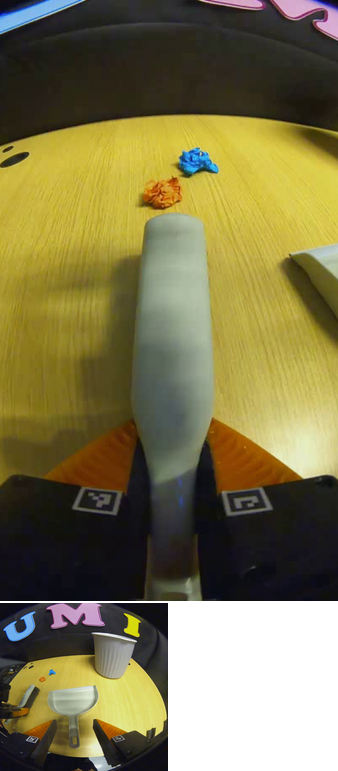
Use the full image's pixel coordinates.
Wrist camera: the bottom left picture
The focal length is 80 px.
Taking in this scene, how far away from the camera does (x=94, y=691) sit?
326 millimetres

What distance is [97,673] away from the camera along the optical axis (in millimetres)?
425

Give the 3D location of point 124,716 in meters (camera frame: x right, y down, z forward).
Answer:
(0.164, 0.129, 0.245)

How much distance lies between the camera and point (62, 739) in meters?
0.192

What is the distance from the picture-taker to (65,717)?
9.93 inches

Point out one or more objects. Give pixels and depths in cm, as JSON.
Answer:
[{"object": "white ribbed plastic garbage bin", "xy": [112, 655], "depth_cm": 27.3}, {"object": "light grey plastic dustpan", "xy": [74, 702], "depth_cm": 29.6}]

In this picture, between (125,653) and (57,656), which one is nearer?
(125,653)

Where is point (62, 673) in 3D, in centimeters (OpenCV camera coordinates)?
(-12.7, -8.9, 42.9)

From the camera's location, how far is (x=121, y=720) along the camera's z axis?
0.769ft

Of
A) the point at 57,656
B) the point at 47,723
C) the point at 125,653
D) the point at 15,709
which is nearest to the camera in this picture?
the point at 47,723

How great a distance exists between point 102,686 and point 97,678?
0.211 ft

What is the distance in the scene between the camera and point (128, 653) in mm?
244

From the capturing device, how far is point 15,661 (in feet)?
1.758

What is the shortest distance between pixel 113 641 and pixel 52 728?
1.129 ft

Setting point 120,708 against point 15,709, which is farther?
point 120,708

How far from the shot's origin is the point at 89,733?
0.692 ft

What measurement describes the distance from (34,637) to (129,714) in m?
0.834

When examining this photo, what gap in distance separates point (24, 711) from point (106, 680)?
16.78 inches
